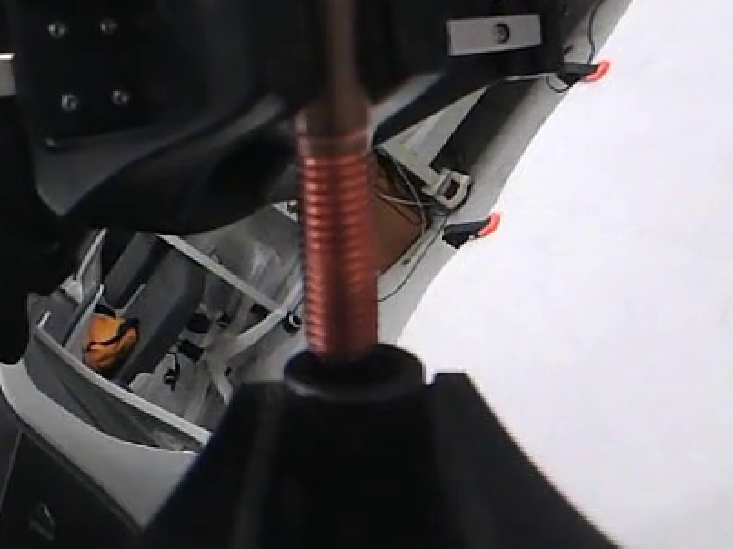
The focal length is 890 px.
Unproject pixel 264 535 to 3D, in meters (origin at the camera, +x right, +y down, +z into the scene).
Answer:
(-0.010, 0.026, 0.094)

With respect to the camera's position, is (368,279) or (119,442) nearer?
(368,279)

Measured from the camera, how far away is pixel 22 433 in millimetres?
1087

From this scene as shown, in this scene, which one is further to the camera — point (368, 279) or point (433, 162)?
point (433, 162)

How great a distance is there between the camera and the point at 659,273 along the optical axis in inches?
20.85

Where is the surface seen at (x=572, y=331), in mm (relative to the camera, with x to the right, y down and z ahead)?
(128, 35, 566)

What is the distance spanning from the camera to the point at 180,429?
4.509 ft

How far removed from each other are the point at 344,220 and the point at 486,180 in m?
2.607

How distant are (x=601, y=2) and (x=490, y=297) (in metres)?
2.287

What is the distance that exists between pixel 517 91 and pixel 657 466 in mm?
2484

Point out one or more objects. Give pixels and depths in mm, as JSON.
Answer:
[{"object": "sleeve", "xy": [348, 460], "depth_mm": 104}]

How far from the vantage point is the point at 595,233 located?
1.969 ft

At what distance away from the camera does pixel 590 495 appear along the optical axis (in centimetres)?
48.4

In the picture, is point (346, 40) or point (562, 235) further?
point (562, 235)

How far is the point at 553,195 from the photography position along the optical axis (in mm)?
666

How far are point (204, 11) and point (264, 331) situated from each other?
10.595ft

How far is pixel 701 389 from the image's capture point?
461mm

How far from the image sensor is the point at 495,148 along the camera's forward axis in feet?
8.952
